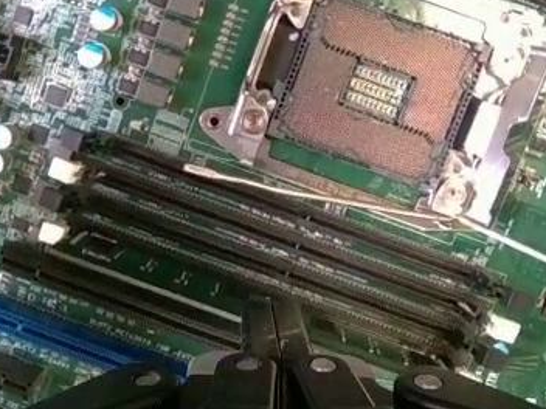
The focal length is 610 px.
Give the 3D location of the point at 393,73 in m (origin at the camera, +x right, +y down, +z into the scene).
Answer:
(0.039, -0.043, 0.201)

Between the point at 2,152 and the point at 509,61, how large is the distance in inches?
6.66

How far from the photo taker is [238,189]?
204 mm

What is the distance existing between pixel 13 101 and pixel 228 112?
2.92 inches

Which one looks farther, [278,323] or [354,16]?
[354,16]

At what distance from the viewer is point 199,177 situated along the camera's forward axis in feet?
0.656

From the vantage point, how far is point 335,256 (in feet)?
0.686

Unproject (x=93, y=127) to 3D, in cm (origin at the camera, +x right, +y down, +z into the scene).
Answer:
(-6.1, -2.6, 20.3)

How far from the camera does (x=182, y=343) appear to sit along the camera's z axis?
218 mm

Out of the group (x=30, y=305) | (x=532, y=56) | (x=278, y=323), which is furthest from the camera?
(x=30, y=305)

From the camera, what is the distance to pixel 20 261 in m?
0.201

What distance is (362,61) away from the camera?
7.82 inches

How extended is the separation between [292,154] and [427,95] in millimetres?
48

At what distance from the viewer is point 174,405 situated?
10.4cm

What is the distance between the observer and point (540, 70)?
193mm

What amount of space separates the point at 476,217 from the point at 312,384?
4.34 inches

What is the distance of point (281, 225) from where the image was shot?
0.209 meters

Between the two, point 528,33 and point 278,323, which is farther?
point 528,33

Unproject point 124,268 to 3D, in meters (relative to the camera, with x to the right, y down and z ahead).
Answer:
(-0.050, 0.021, 0.205)

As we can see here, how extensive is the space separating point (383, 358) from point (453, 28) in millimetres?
113

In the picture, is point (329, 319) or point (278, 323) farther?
point (329, 319)

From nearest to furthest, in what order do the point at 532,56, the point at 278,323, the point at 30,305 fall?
the point at 278,323, the point at 532,56, the point at 30,305

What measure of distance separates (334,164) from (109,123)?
7.7 centimetres
